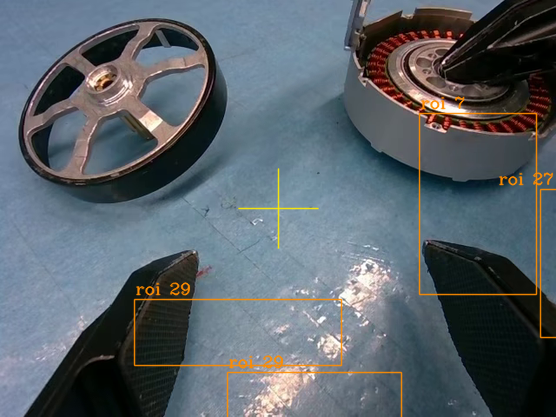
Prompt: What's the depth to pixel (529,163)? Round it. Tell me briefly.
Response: 0.15 m from the camera.

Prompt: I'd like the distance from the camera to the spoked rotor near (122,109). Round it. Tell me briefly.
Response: Approximately 0.12 m.

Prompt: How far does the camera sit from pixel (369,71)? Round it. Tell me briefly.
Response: The depth is 0.14 m.

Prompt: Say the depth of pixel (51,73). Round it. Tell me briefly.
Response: 0.14 m or so.

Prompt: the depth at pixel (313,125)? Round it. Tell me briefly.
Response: Maybe 0.15 m.

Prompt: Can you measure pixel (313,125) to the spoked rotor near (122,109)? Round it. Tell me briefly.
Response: I'd say 0.08 m.

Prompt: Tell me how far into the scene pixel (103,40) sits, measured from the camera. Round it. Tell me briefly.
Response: Depth: 0.14 m.

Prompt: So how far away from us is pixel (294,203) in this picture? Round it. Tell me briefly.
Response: 0.13 m, roughly.

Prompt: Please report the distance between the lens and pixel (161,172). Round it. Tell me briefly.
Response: Close to 0.11 m.

